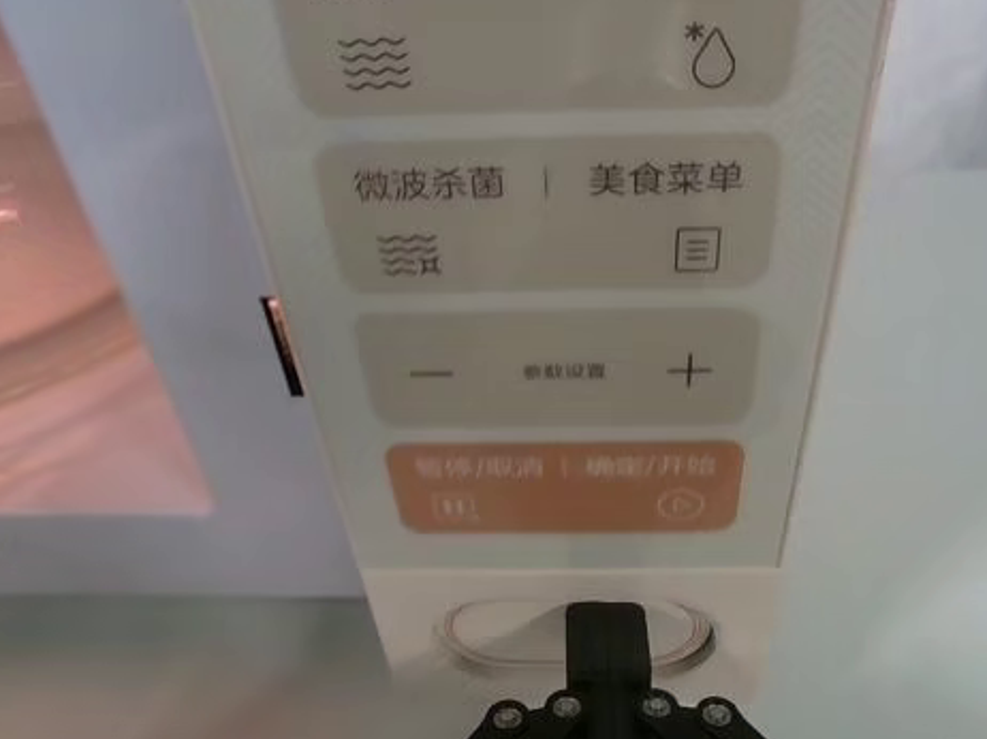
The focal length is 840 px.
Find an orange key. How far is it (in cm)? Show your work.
Position in the image: (565, 485)
Edge pixels: (394, 489), (742, 486)
Span in pixels = √((742 − 394)² + (489 − 486)²) = 348 px
Real span ≈ 5.9 cm
Depth = focal length × real span / span in pixels = 840 × 5.9 / 348 = 14.2 cm
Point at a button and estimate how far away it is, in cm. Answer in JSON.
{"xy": [503, 633], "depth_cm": 17.2}
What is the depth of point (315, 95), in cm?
10.1
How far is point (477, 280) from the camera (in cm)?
11.7
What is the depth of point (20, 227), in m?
0.290
